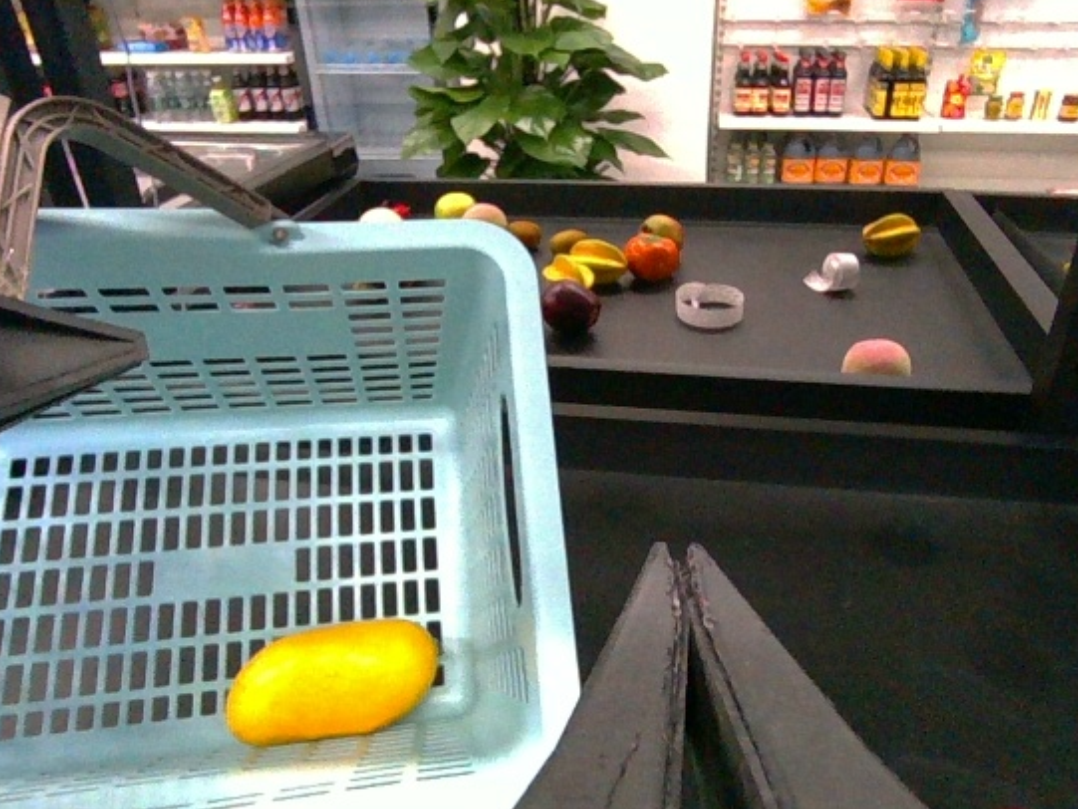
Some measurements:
Exceeds 3.2 inches in width: the mango? True or false?

False

Tell me how far into the scene the basket sits, measured from the camera. Give it in inches.

21.1

If you measured the mango with a tape, what would you get along its longest side? Give it in inches.

4.8

Guess how far the tape roll is from the lens. Give it in inches.

45.8

